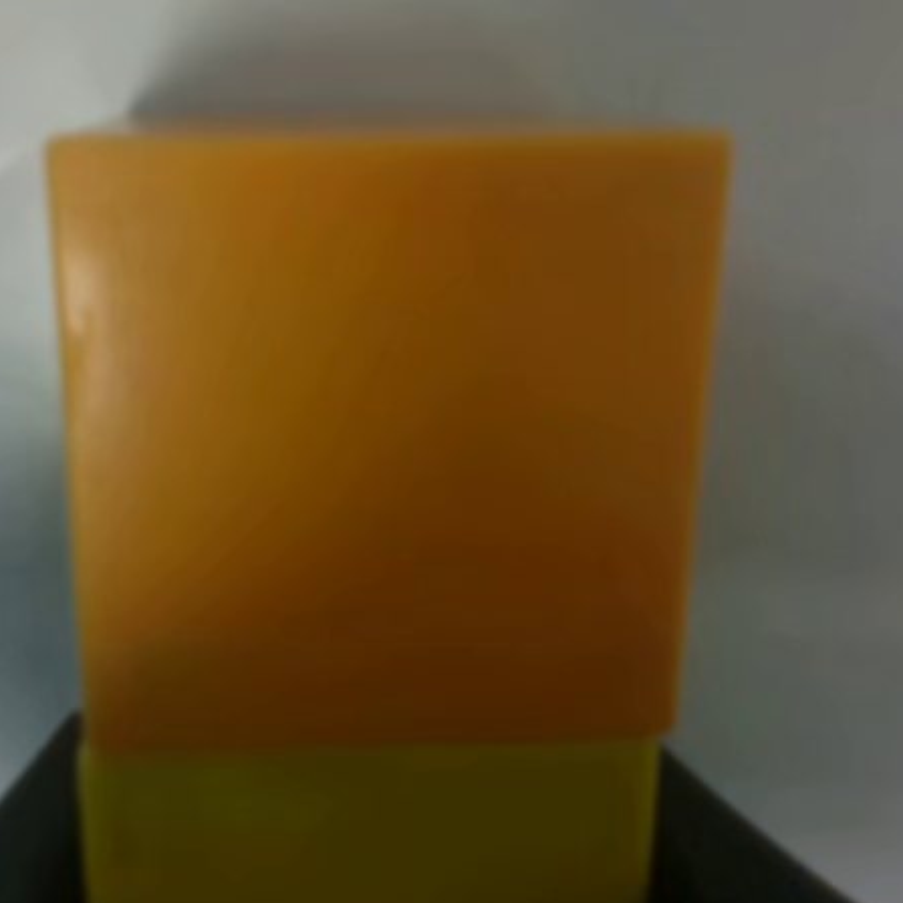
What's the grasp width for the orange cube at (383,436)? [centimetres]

My estimate is 4.8 centimetres.

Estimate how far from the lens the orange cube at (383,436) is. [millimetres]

Somewhere near 94 millimetres.

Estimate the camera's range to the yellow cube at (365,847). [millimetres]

Estimated at 104 millimetres.

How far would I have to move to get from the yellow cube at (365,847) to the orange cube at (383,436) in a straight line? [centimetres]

They're about 3.6 centimetres apart.

